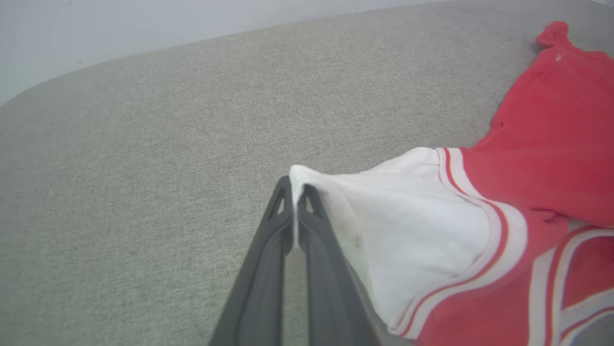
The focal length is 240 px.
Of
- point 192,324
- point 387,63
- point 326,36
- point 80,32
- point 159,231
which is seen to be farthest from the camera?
point 80,32

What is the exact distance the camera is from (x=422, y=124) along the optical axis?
206mm

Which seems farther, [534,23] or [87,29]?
[87,29]

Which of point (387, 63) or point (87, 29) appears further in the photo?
point (87, 29)

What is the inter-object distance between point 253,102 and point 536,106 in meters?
0.268

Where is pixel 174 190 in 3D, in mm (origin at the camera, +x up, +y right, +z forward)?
(-20, -103, 181)

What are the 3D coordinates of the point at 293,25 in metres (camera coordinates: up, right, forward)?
(0.211, -0.019, 0.350)

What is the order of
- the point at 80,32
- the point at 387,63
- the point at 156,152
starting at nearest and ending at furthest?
1. the point at 156,152
2. the point at 387,63
3. the point at 80,32

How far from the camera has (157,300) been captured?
0.460ft

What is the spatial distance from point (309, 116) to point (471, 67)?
19.4 centimetres

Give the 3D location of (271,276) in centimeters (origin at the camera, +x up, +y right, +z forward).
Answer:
(-3.0, -0.9, 6.2)

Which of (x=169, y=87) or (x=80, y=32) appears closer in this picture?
(x=169, y=87)

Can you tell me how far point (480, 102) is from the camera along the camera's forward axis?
22.0 centimetres

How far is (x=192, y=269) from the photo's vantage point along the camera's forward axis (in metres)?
0.149

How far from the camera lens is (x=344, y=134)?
20.3cm

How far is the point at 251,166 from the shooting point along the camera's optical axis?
19.0cm

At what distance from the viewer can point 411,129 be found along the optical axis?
0.668 feet

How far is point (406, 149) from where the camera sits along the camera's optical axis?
0.629ft

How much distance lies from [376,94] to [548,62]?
0.201m

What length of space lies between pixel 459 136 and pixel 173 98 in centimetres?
28.5

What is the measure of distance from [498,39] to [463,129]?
0.634ft

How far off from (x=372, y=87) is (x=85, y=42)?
0.604 meters

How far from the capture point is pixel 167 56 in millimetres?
324
